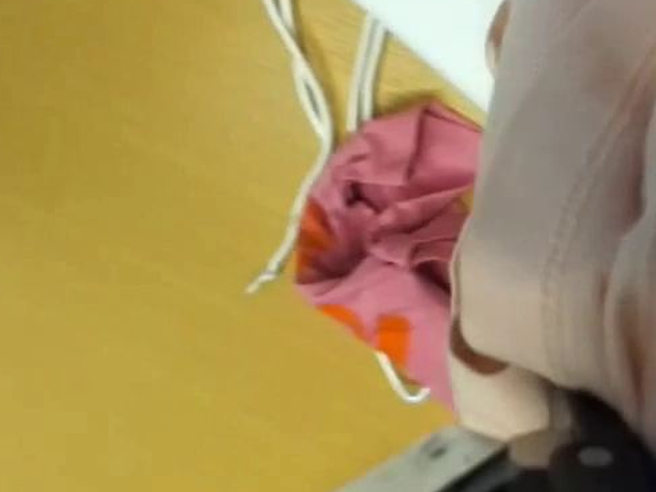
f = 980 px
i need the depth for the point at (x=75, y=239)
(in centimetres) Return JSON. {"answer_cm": 82.1}
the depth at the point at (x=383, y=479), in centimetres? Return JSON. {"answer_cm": 11.9}
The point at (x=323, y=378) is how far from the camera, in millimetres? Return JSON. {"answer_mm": 760}
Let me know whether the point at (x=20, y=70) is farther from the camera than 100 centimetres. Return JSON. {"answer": false}
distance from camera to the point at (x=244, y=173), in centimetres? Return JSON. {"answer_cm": 69.3}
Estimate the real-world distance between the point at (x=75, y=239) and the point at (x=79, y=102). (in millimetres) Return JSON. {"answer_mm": 130}
